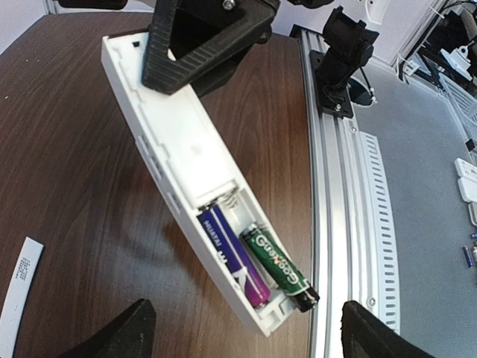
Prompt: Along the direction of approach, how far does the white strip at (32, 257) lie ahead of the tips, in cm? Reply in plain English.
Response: Moving straight along its axis, the tool tip reaches the level of the white strip at (32, 257) after 8.8 cm.

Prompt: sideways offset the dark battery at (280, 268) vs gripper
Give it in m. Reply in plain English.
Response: Seen from the wrist camera, the dark battery at (280, 268) is offset from the fingertips by 0.013 m right.

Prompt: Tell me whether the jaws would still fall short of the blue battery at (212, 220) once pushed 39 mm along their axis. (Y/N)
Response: N

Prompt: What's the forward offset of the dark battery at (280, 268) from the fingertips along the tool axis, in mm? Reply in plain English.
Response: The axial distance from the jaws to the dark battery at (280, 268) is 10 mm.

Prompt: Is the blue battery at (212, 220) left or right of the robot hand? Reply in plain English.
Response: To reach the blue battery at (212, 220), the hand has to go left.

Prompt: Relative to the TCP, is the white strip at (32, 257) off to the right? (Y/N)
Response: N

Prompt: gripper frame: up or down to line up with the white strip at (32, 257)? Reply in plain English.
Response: In gripper coordinates, pointing straight at the white strip at (32, 257) requires the gripper to move down.

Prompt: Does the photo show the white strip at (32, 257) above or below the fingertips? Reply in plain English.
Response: In the photo, the white strip at (32, 257) is above the fingertips.

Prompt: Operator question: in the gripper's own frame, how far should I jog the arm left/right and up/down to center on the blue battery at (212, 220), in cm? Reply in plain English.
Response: The in-plane displacement from the gripper axis to the blue battery at (212, 220) amounts to 1.3 cm left and 3.7 cm up.

